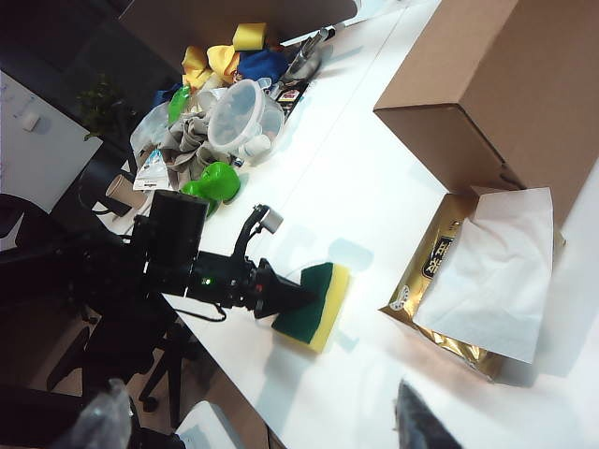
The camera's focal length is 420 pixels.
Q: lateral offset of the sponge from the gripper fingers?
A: Right 1.6 centimeters
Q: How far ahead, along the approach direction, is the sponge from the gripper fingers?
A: Approx. 32.4 centimeters
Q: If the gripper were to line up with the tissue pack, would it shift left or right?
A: Right
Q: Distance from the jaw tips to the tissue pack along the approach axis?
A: Approx. 20.3 centimeters
